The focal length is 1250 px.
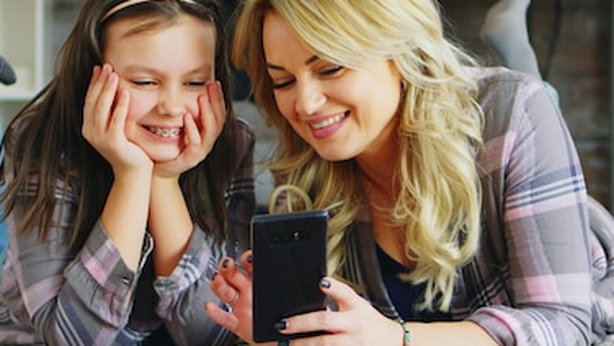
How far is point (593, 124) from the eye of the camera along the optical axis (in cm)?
375

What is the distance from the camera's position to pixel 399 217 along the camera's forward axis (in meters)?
1.30

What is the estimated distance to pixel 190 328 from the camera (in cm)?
141

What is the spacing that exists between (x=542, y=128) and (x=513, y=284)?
17cm

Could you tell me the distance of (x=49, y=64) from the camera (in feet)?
12.3

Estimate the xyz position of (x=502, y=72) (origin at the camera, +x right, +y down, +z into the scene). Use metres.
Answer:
(0.21, -0.11, 1.36)

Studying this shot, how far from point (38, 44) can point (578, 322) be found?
8.54 ft

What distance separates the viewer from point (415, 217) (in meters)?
1.28

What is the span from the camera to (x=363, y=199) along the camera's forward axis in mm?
1374

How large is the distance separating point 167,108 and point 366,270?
11.0 inches

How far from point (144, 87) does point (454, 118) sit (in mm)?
331

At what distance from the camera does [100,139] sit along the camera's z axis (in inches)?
51.1

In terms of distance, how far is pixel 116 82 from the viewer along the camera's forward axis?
130 cm

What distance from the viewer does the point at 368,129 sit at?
4.08ft

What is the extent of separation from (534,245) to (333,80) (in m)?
0.26

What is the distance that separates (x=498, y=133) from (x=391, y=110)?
0.12m

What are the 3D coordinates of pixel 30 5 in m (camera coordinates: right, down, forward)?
(-0.85, -0.51, 3.84)

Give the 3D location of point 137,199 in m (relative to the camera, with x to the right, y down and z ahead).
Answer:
(-0.18, 0.03, 1.31)
